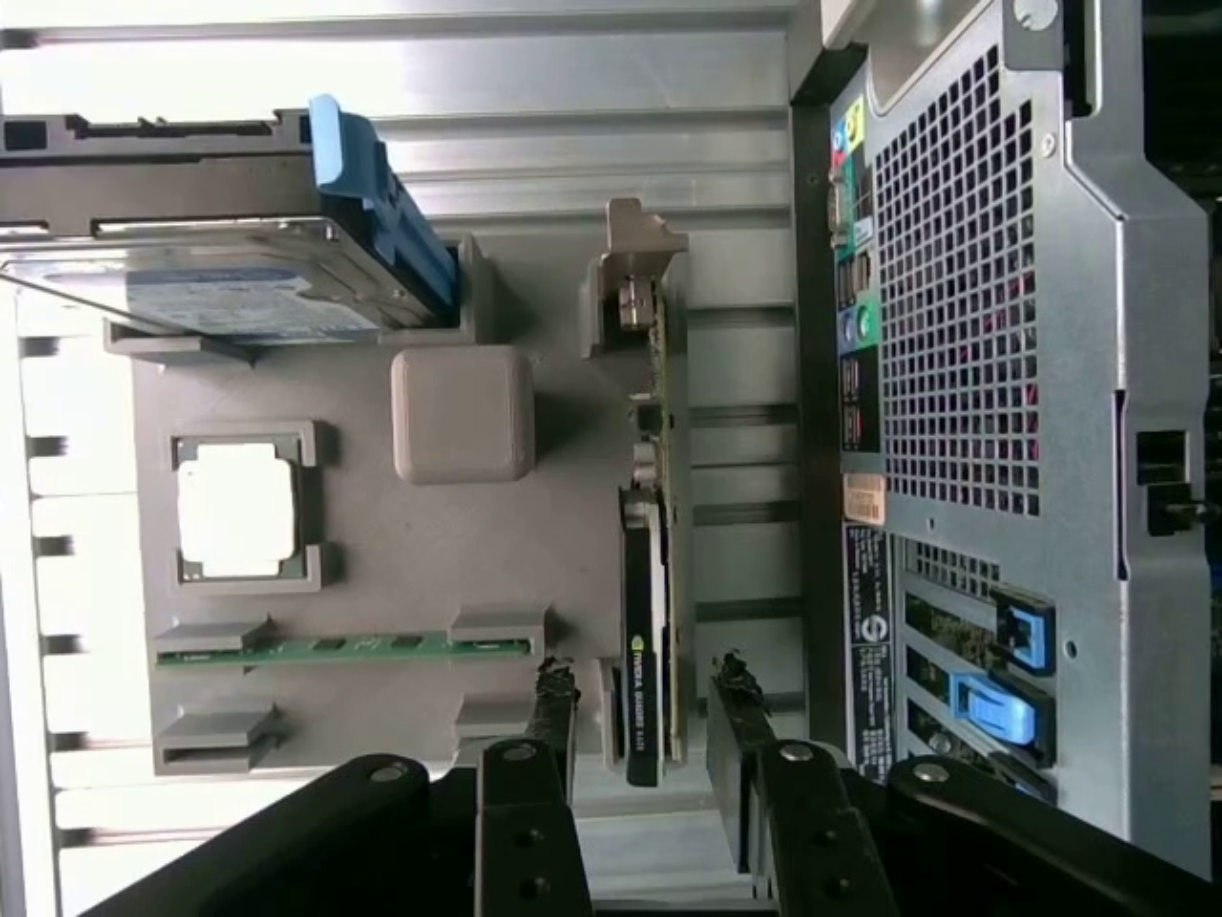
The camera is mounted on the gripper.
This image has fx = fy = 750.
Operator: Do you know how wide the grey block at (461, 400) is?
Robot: 3 centimeters
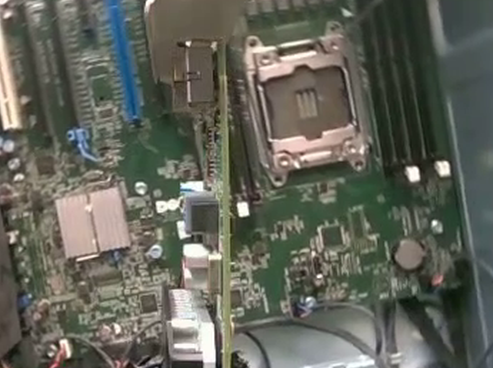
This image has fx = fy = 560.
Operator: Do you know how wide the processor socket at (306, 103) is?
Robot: 7 centimeters
